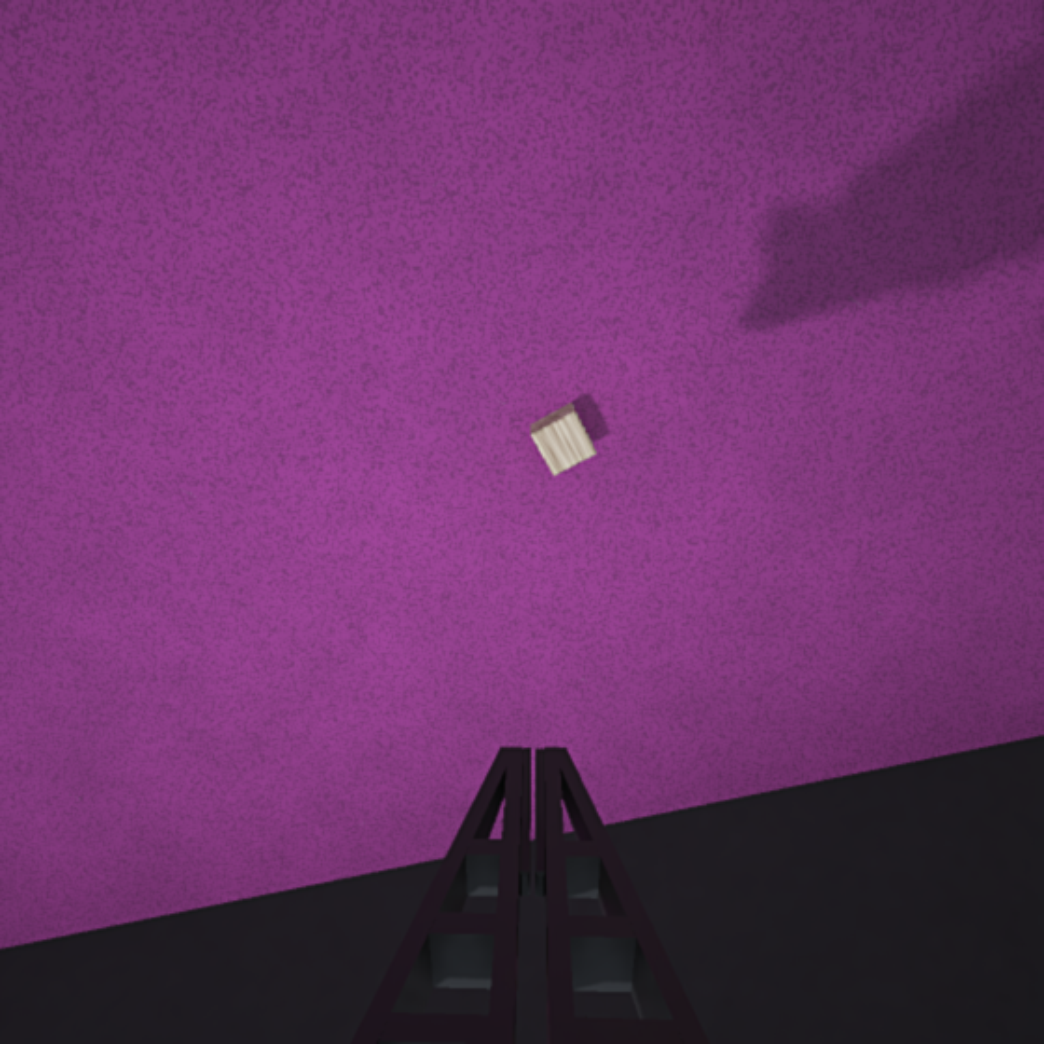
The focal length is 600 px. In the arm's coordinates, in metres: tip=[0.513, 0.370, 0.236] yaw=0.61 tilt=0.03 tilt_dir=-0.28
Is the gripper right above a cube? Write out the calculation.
Cube: pixel (562, 439)
Where the gripper would land: (527, 441)
Offset right in the picture ≈ 0.019 m
Offset up in the picture ≈ 0.008 m
Picture right, in the arm's axes = (cos(yaw), sin(yaw)) = (cos(0.61), sin(0.61)) = (0.820, 0.573)
Picture up, in the arm's axes = (-sin(yaw), cos(yaw)) = (-0.573, 0.820)
Move = offset right × picture right + offset up × picture up = 0.019 × (0.820, 0.573) + 0.008 × (-0.573, 0.820) = (0.011, 0.017) m
New position = tip + move = (0.513, 0.370) + (0.011, 0.017) = (0.524, 0.387) m
Length of the move = √(0.011² + 0.017²) = 0.02025 m
Lined up (within 0.02 m)? 0.02025 ≥ 0.02, so no
